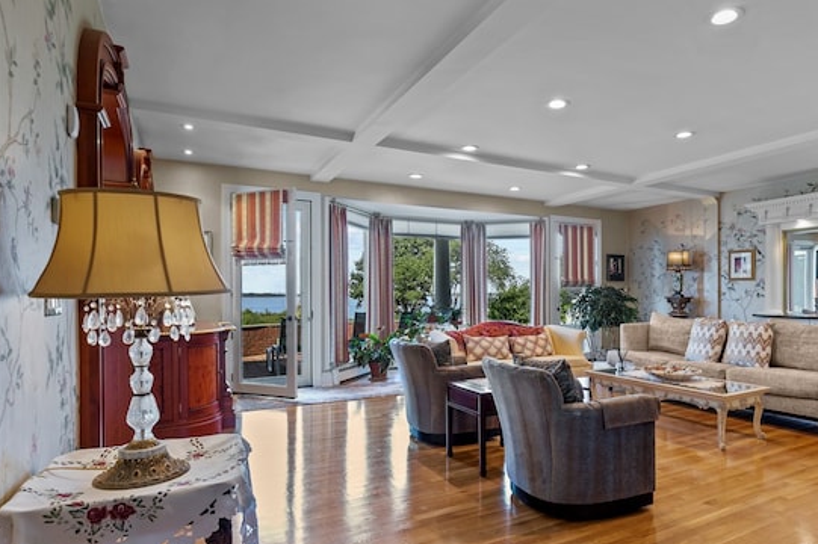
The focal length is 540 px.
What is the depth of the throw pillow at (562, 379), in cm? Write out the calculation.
Edges: (532, 358), (581, 402)
Physical size ~ 34.6 cm
Apparent size = sqrt((581 - 532)**2 + (402 - 358)**2) = 66 px
Distance from the camera = focal length * physical size / apparent size = 540 * 34.6 / 66 = 283.1 cm
